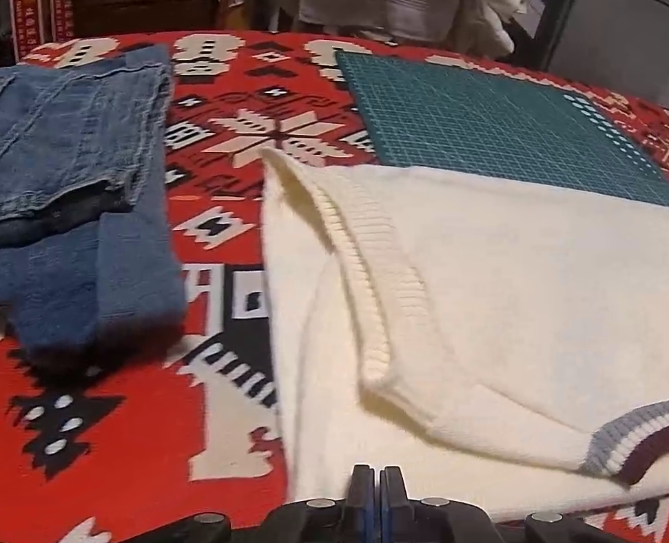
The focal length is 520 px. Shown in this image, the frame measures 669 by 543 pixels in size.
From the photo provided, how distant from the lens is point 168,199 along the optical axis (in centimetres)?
27.2

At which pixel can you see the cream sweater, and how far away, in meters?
(549,294), 0.235 meters

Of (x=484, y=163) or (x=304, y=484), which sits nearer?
(x=304, y=484)

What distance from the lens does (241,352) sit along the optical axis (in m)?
0.204

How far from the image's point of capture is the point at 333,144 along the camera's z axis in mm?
341

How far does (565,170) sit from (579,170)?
0.052 ft

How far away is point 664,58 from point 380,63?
1662 mm

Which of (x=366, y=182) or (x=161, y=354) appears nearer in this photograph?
(x=161, y=354)

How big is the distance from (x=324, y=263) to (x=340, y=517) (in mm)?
143

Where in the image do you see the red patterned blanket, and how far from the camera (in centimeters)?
(53, 433), 16.4 centimeters

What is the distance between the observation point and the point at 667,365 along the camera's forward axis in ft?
0.707

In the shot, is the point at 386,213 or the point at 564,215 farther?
the point at 564,215

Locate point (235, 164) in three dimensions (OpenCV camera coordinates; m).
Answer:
(-0.060, -0.066, 0.305)

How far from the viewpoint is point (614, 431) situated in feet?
0.575

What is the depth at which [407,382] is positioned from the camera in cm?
18.3

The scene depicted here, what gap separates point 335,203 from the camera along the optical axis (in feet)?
0.833

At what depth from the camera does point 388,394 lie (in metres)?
0.178

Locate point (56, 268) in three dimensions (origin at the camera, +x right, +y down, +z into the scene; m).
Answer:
(-0.115, -0.005, 0.191)

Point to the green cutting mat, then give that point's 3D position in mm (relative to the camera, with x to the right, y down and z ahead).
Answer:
(487,115), at (129, -140, 422)

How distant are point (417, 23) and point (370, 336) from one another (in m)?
0.883
